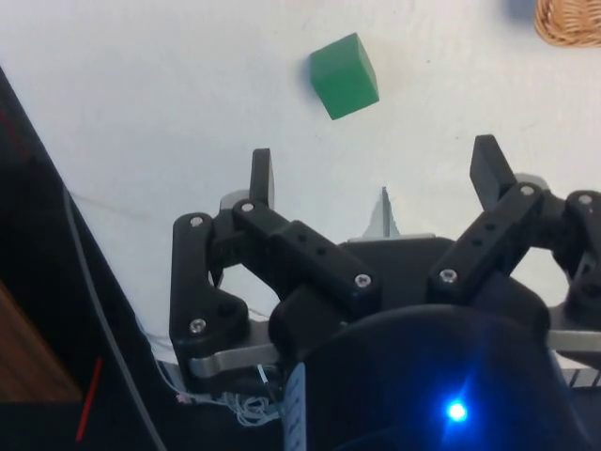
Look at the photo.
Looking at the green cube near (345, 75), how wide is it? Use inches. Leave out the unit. 2.3
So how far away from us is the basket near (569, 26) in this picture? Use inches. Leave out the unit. 18.8
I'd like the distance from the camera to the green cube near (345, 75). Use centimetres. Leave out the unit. 52.0
